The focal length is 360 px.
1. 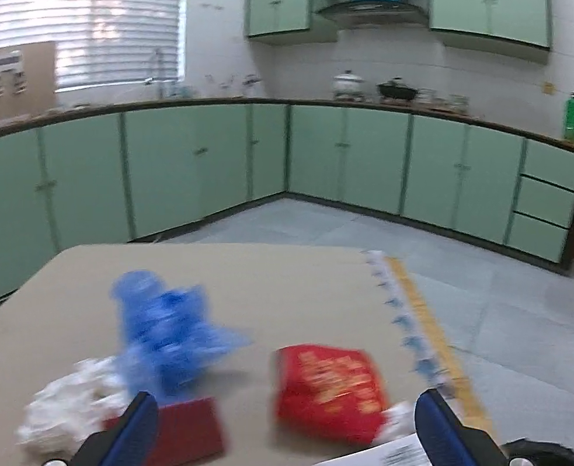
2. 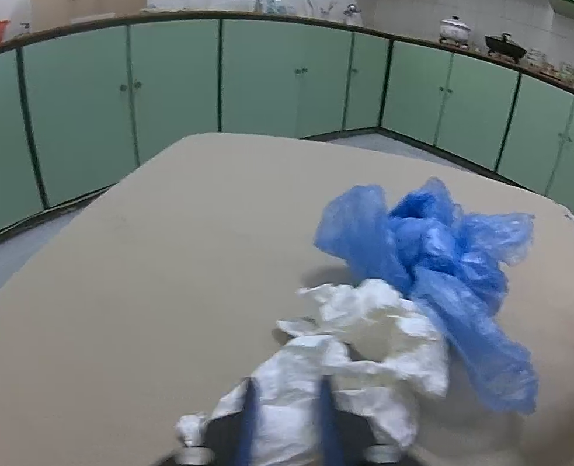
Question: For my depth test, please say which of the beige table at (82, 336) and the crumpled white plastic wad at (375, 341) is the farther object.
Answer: the beige table

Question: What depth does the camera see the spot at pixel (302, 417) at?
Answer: approximately 0.1 m

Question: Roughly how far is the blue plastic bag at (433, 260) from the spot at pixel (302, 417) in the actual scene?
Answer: approximately 0.1 m

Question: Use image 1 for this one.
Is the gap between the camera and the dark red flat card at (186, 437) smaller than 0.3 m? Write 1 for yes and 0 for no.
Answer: 1

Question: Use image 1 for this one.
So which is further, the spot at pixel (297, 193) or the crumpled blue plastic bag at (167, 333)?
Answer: the spot at pixel (297, 193)

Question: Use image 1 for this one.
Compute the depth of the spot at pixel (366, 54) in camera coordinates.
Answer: approximately 2.6 m

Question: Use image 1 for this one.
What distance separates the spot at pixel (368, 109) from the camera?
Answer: approximately 2.2 m

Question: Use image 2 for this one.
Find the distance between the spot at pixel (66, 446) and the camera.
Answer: approximately 0.1 m

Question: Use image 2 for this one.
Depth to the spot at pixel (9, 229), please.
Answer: approximately 1.1 m

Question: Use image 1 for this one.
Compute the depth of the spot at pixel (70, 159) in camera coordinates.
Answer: approximately 1.4 m

